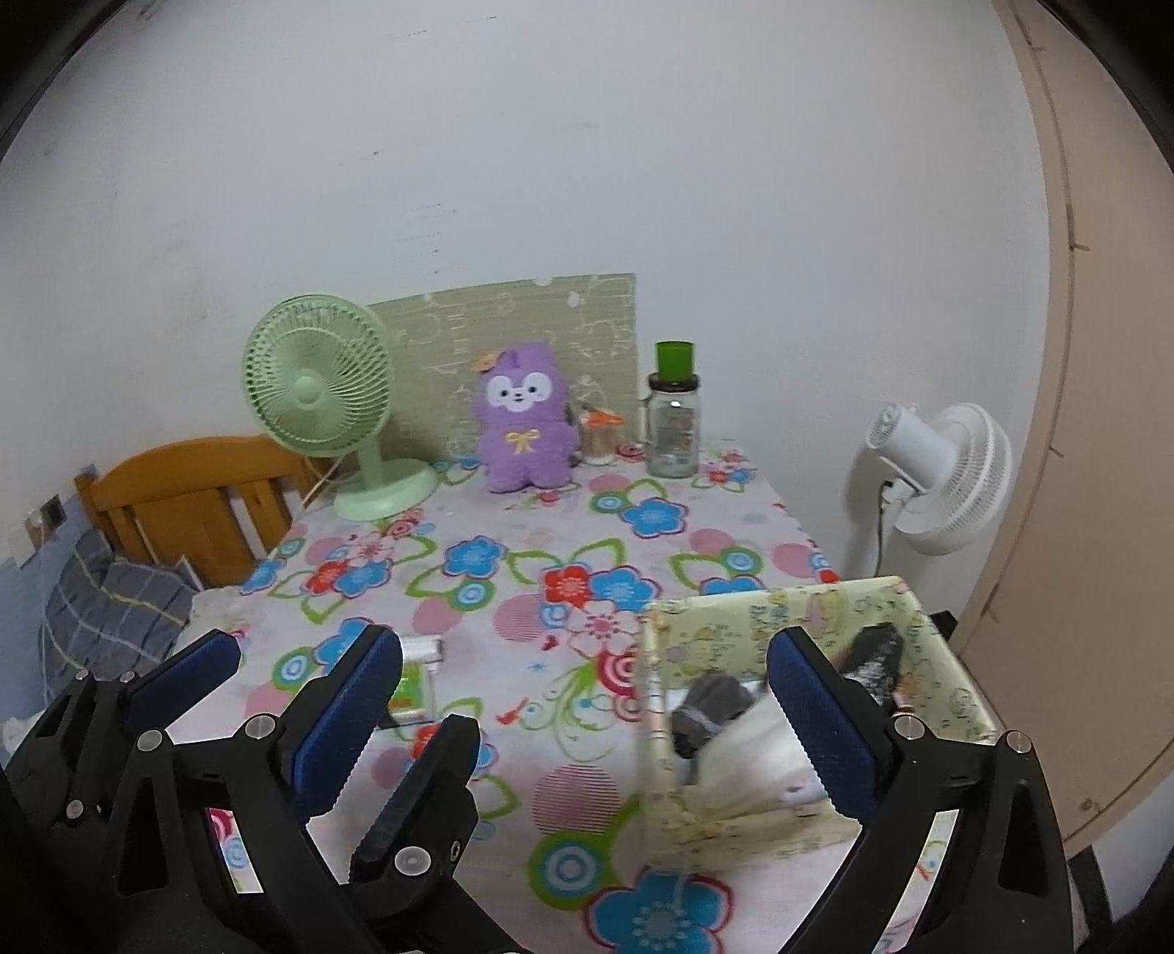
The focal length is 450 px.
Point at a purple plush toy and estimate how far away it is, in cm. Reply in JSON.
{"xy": [527, 442], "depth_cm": 61.0}
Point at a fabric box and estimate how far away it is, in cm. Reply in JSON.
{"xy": [690, 637], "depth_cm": 28.6}
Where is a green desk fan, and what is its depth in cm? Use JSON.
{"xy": [315, 356], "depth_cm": 43.9}
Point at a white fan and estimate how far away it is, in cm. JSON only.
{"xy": [952, 461], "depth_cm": 57.7}
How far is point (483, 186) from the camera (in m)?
0.545
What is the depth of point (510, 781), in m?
0.267
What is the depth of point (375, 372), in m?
0.483
